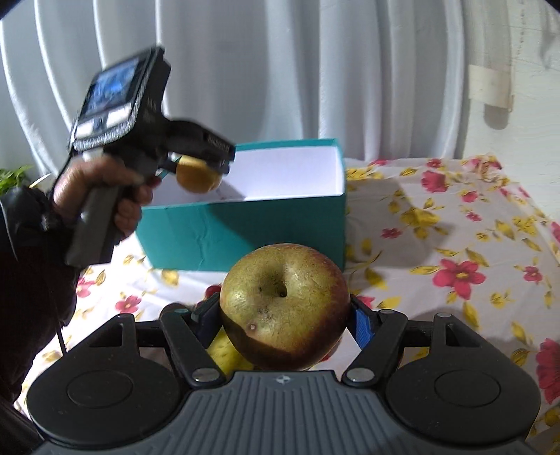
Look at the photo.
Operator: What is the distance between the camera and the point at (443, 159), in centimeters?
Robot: about 54.6 cm
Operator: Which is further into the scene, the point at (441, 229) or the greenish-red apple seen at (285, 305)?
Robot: the point at (441, 229)
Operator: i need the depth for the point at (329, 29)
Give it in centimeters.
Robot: about 42.1 cm
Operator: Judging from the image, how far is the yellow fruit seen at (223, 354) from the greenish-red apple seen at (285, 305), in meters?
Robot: about 0.118 m
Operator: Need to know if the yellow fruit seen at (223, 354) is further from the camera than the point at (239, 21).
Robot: nope
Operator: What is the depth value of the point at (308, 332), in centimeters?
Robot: about 9.8 cm
